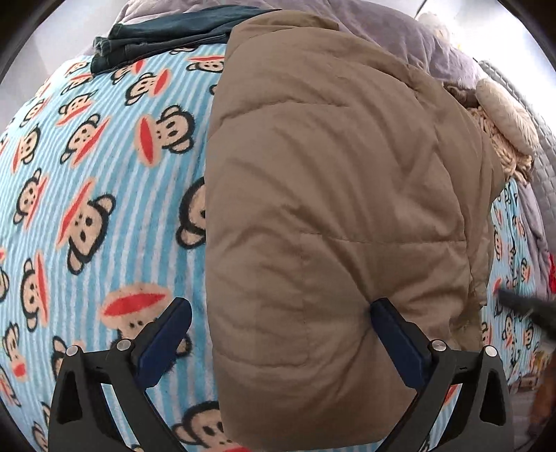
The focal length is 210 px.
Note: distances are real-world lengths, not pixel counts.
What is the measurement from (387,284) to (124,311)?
0.611ft

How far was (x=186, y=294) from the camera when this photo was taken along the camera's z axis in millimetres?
152

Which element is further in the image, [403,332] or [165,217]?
[165,217]

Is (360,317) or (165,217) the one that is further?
(165,217)

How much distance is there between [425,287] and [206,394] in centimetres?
17.3

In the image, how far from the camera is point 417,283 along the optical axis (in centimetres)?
10.2

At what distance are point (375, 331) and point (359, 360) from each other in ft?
0.06

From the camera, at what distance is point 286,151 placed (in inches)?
3.51

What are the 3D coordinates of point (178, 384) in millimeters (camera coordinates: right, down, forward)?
(-80, 115, 126)

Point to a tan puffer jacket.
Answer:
[330,194]

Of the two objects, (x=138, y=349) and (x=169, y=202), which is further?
(x=169, y=202)

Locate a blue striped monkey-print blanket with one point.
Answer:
[87, 181]

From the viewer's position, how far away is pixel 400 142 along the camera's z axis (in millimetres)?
100

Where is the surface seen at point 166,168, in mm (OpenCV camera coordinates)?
(-107, -66, 177)

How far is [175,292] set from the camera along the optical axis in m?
0.15

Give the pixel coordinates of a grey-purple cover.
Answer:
[399, 31]

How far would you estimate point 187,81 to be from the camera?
21.6 cm

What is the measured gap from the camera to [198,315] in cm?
15.0

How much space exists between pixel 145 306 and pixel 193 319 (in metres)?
0.04

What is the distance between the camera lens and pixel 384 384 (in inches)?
3.56
